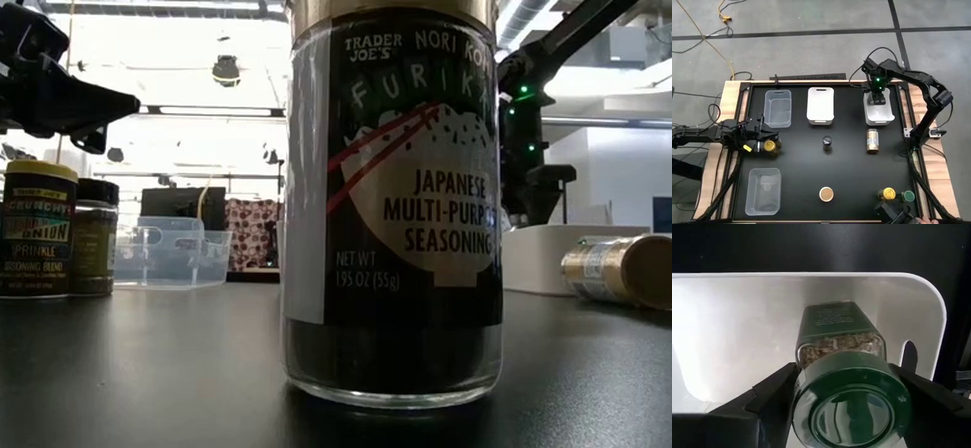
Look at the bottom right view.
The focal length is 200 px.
How close are the fingertips to the green-topped spice jar near (843,392), distance-wise?
4 cm

